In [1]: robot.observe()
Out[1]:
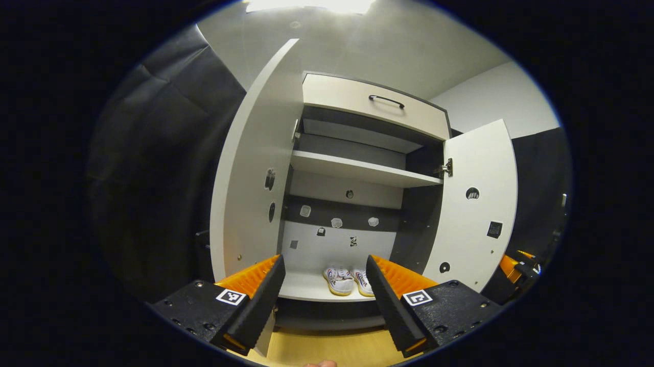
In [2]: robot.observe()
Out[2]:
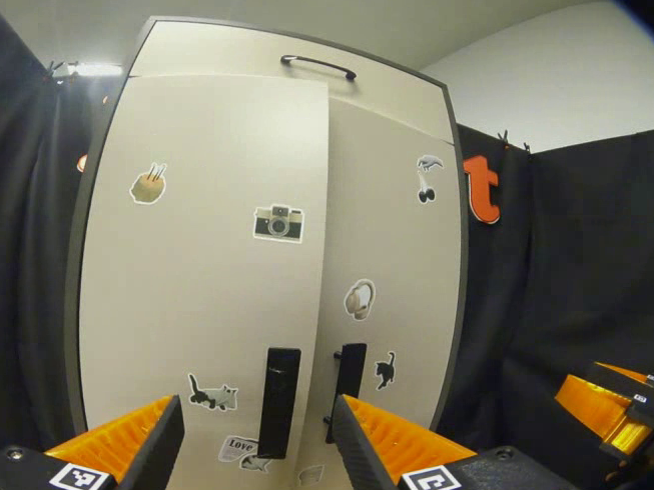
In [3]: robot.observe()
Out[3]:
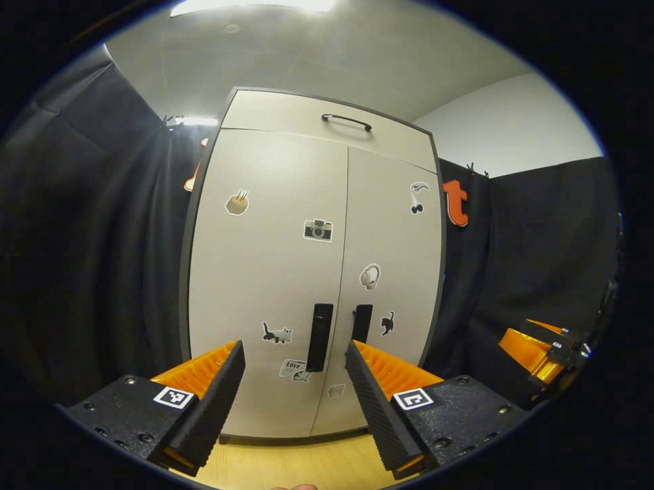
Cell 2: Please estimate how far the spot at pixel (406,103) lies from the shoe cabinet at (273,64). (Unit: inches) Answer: 7.7
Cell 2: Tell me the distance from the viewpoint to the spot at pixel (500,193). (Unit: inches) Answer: 42.3
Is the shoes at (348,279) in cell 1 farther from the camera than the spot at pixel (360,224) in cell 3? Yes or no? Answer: yes
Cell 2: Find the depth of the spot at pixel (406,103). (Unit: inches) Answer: 16.2
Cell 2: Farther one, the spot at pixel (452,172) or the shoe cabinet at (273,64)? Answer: spot at pixel (452,172)
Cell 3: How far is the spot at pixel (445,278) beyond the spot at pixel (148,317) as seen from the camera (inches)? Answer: 18.7
